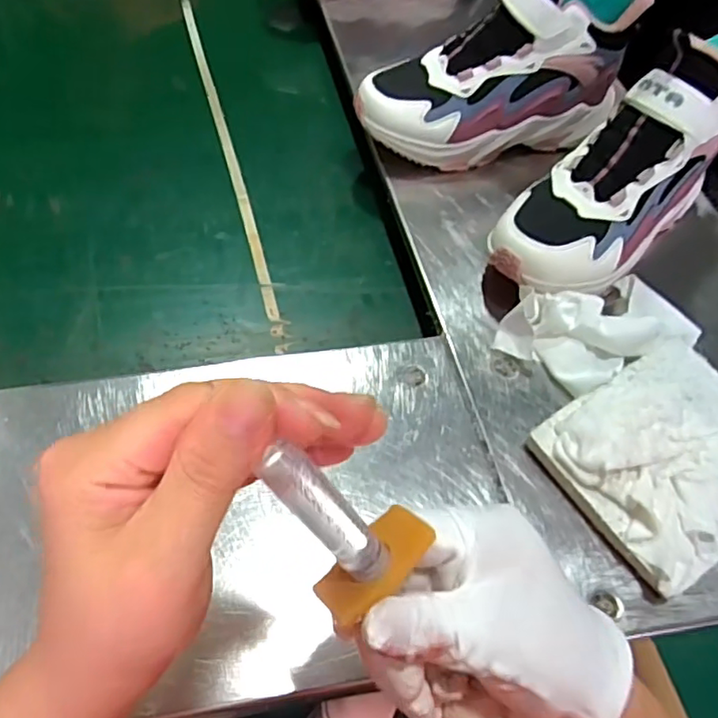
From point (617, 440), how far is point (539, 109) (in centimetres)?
33.3

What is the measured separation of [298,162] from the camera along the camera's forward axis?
63.5 centimetres

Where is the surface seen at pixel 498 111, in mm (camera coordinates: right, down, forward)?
(120, -221, 576)

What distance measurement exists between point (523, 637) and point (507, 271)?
0.323 m

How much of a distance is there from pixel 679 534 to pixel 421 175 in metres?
0.380

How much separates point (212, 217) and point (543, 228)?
0.983 feet

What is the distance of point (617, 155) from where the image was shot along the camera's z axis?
484 millimetres

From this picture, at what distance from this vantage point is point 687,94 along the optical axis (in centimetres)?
46.4

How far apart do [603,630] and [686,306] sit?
1.227 ft

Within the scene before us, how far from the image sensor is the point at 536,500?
16.30 inches

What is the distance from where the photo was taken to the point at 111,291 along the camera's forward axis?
514 mm

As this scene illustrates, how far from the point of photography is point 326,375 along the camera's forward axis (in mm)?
448

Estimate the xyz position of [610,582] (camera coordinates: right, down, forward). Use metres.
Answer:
(0.157, 0.144, 0.392)

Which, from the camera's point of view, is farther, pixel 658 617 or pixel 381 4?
pixel 381 4

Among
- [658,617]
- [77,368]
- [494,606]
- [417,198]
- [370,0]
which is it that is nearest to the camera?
[494,606]

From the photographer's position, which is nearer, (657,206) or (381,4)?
(657,206)

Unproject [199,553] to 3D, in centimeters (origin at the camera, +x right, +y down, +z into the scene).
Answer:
(-4.6, 5.6, 16.1)

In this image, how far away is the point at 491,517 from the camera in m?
0.232

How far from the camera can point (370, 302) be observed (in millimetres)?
544

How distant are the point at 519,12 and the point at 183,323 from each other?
385mm

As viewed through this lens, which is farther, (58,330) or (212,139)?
(212,139)

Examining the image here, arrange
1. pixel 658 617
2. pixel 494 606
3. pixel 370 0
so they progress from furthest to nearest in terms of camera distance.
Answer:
1. pixel 370 0
2. pixel 658 617
3. pixel 494 606

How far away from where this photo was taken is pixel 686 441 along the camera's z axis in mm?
429
